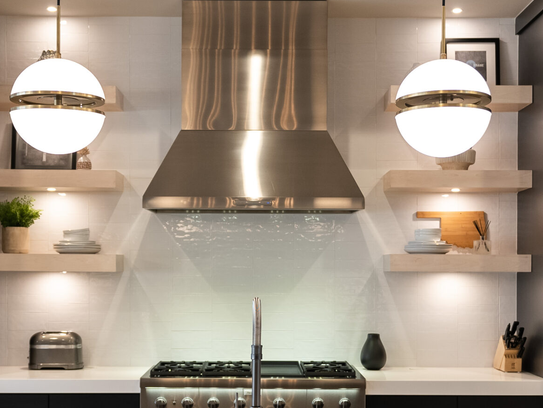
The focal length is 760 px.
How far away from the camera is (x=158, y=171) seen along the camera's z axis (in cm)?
386

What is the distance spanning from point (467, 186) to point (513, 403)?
116cm

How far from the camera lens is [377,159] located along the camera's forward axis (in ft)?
14.7

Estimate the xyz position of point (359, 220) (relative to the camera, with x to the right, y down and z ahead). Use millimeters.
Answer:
(510, 99, 4469)

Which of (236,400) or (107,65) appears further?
(107,65)

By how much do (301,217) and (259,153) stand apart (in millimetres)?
692

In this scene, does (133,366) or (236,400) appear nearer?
(236,400)

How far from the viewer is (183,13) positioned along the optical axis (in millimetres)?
4143

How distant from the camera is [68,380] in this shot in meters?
3.74

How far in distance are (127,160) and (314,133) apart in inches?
45.5

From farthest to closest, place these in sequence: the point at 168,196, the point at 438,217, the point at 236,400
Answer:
the point at 438,217 → the point at 168,196 → the point at 236,400

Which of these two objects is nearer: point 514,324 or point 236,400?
point 236,400

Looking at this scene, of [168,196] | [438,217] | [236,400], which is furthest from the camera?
[438,217]

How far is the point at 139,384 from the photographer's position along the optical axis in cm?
375

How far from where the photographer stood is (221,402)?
11.9 ft

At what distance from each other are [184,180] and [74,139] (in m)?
1.55

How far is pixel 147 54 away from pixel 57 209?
1.04 metres

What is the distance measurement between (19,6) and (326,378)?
2.63 meters

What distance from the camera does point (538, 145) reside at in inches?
163

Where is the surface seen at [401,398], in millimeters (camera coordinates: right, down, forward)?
(657, 979, 3784)

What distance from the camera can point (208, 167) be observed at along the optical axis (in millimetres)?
3862

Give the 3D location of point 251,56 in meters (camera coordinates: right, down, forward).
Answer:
(-0.11, -0.76, 4.08)

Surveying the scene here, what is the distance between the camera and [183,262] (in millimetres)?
4421
